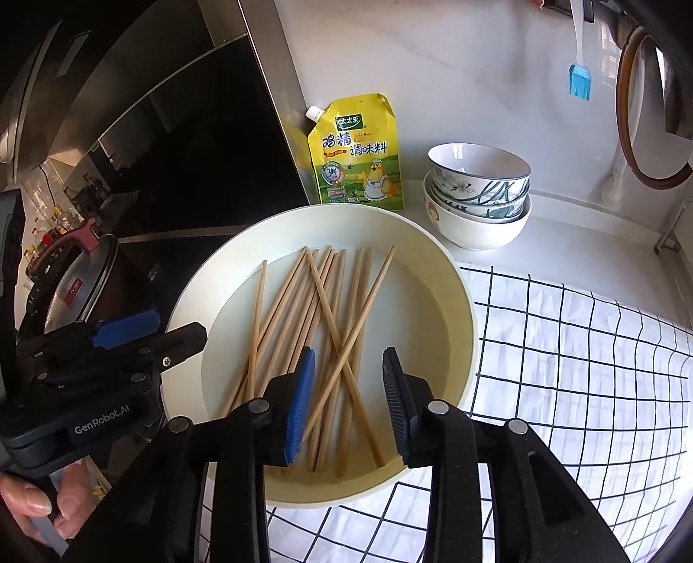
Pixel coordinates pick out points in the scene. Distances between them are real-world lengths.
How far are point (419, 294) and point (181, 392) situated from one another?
26.2 centimetres

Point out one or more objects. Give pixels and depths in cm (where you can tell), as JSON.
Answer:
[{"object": "checked cloth", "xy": [585, 347]}, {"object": "counter", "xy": [563, 243], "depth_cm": 29.8}]

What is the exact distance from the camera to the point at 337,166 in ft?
1.139

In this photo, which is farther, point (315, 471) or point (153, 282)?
point (153, 282)

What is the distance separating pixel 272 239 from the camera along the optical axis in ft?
1.016

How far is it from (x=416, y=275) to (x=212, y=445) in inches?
9.92

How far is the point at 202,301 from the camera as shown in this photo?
0.277 m

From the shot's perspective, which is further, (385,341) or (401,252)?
(401,252)

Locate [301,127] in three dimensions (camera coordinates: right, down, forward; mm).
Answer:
(-63, -227, 306)

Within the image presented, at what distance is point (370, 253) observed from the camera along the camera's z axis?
0.989 ft

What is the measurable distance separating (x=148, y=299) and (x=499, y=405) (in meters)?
0.425

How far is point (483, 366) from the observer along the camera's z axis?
234 mm

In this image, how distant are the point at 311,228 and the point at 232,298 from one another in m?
0.131

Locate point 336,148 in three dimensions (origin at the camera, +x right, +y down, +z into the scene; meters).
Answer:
(-0.016, -0.204, 0.330)

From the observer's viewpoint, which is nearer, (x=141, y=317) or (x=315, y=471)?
(x=141, y=317)

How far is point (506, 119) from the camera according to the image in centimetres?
24.3

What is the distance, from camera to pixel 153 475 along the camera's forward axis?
42mm

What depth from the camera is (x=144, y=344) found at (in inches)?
4.02
